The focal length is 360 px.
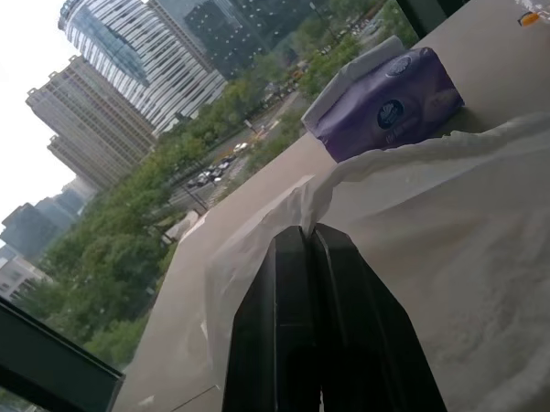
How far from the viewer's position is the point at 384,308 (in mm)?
66

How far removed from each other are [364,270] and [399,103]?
0.29 meters

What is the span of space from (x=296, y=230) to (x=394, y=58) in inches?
12.39

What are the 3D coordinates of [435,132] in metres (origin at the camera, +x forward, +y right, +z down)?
(0.338, 0.149, -0.069)

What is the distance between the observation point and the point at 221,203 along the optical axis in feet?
2.30

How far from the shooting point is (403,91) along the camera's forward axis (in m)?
0.32

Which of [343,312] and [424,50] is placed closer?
[343,312]

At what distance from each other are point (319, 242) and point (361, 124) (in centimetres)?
26.7

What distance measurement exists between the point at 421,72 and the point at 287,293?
12.22 inches

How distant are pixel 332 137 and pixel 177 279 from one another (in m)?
0.39

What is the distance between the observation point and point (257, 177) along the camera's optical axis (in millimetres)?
666

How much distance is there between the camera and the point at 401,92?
321 mm

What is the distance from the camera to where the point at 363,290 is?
0.223 feet

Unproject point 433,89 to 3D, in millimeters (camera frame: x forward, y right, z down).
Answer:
(326, 142, -106)

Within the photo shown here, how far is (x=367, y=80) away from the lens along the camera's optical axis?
0.35 m

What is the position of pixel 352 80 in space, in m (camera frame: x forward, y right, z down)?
(0.377, 0.081, -0.130)

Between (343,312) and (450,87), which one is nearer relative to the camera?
(343,312)

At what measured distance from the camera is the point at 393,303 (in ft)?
0.22

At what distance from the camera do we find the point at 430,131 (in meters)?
0.34

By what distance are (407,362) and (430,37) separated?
1.990 feet
